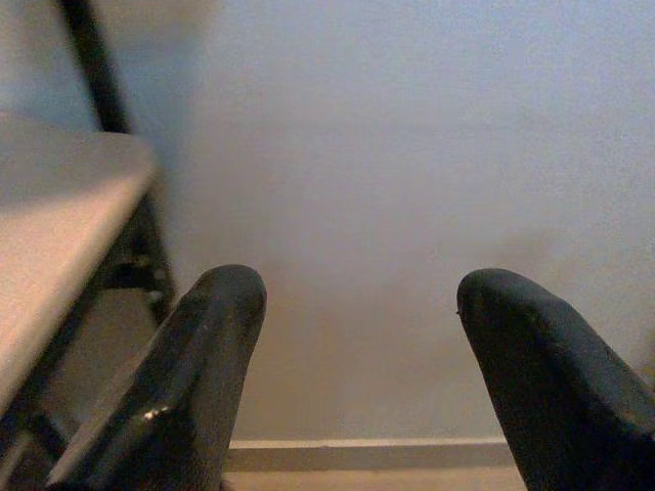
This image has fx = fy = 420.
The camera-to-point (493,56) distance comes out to 35 cm.
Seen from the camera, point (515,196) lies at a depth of 44 cm.
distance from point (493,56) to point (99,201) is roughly 33 cm
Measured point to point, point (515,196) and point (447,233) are 8 cm apart.
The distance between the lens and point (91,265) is 24 cm.
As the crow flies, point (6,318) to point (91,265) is 5 cm.
